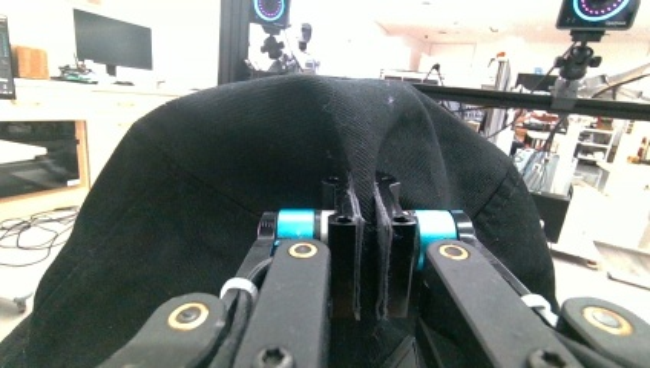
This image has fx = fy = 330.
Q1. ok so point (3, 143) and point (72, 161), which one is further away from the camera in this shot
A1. Looking at point (3, 143) and point (72, 161), the one further back is point (72, 161).

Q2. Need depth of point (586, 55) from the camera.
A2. From where the picture was taken, point (586, 55) is about 0.71m away.

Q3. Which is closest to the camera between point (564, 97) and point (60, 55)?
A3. The nearer to the camera, of point (564, 97) and point (60, 55), is point (564, 97).

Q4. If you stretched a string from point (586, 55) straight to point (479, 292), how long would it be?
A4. As the crow flies, point (586, 55) to point (479, 292) is 0.89m.

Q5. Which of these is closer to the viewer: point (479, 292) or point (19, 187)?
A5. Between point (479, 292) and point (19, 187), the one that comes first in depth is point (479, 292).

